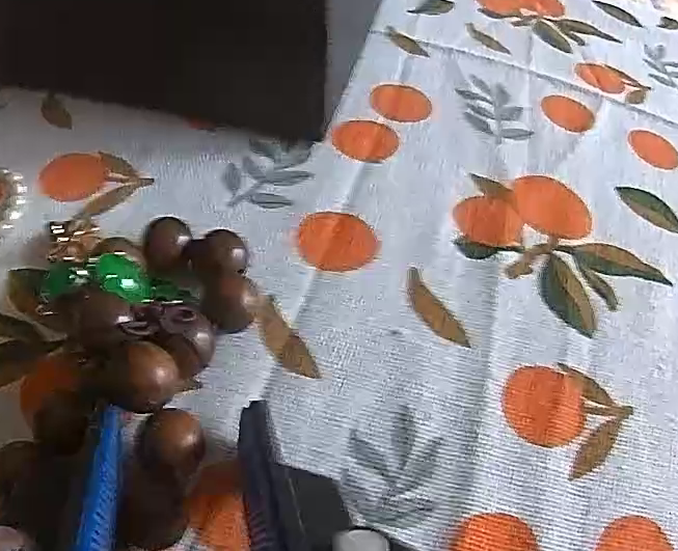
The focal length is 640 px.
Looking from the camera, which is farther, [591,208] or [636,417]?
[591,208]

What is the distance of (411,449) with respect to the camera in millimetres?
132

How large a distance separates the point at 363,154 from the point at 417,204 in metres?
0.03

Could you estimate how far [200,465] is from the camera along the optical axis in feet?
0.41

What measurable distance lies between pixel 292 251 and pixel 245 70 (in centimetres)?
5.4

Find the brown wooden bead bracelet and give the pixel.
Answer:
[153,355]

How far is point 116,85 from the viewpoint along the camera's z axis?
189 millimetres

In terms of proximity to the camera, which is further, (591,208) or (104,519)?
(591,208)

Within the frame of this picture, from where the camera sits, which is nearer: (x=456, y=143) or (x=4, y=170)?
(x=4, y=170)

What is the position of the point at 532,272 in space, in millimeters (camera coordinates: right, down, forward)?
(52, -1, 167)

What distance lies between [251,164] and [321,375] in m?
0.07

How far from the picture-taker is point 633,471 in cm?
13.3

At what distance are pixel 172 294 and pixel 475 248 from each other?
8.0 cm

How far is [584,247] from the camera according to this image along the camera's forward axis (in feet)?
0.57

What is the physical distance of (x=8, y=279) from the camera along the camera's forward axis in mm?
149

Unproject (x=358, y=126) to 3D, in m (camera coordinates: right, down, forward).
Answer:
(0.007, -0.047, 0.199)

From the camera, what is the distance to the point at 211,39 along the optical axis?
0.548 feet

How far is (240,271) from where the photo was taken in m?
0.15

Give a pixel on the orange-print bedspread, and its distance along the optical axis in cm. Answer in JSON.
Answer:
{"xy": [599, 355], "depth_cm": 15.2}
